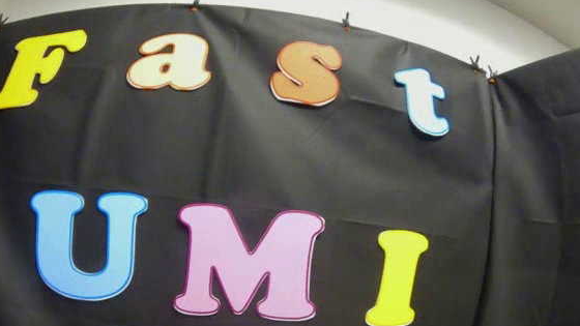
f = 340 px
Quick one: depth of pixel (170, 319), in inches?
Roughly 27.1 in

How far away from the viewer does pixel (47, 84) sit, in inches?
Roughly 32.1 in

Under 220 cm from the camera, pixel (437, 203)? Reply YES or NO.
YES

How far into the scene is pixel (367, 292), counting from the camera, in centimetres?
Roughly 79.7 cm

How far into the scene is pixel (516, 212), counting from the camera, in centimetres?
Roughly 93.3 cm

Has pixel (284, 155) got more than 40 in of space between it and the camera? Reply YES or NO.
NO

